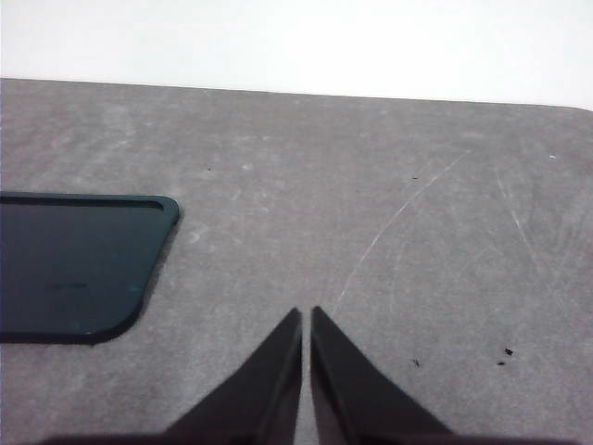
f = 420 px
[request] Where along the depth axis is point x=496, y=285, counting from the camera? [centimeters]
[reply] About 32.1 cm.
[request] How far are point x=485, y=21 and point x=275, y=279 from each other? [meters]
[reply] It comes to 0.565 m.
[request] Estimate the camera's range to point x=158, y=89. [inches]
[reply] Its depth is about 26.3 in.
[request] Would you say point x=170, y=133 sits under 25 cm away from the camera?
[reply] No.
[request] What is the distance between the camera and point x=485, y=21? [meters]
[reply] Somewhere near 0.641 m.
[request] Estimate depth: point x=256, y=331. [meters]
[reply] That's 0.269 m.
